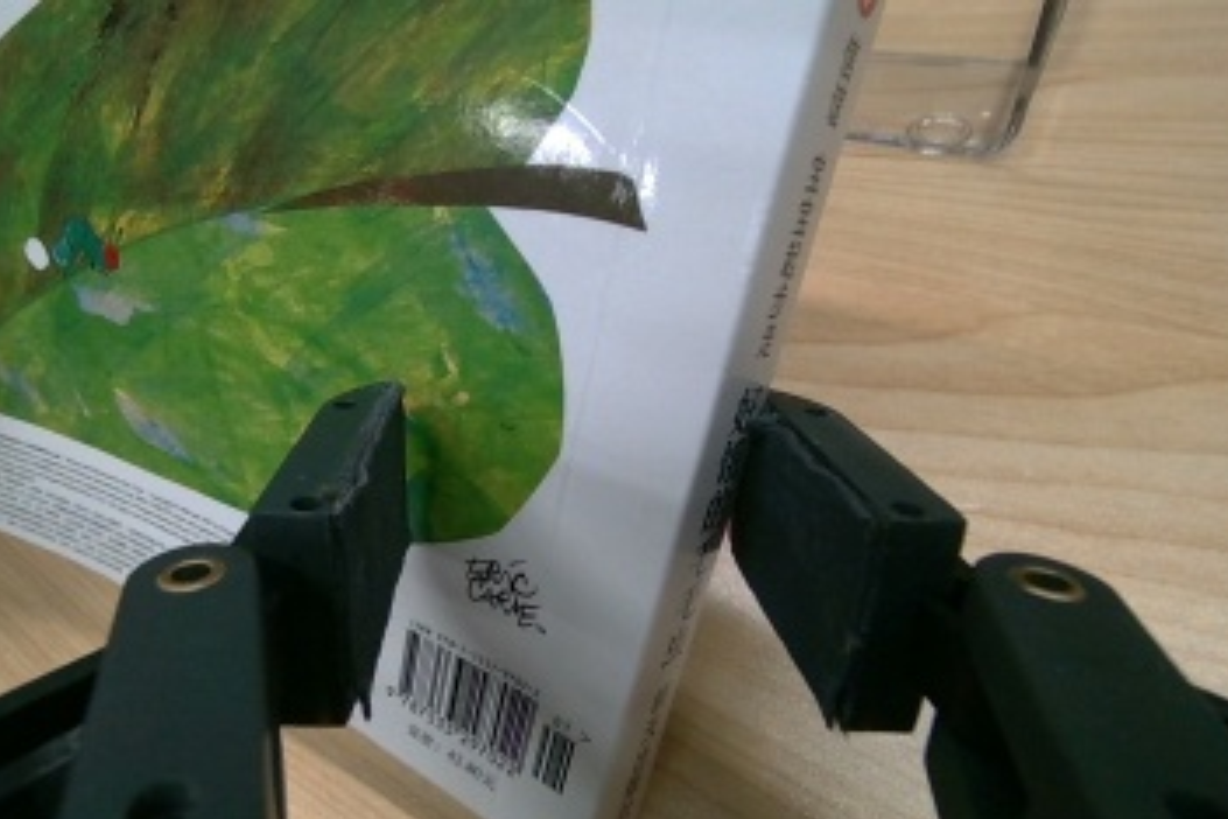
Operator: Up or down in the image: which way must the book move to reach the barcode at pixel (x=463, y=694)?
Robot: Down
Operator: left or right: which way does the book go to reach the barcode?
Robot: Right
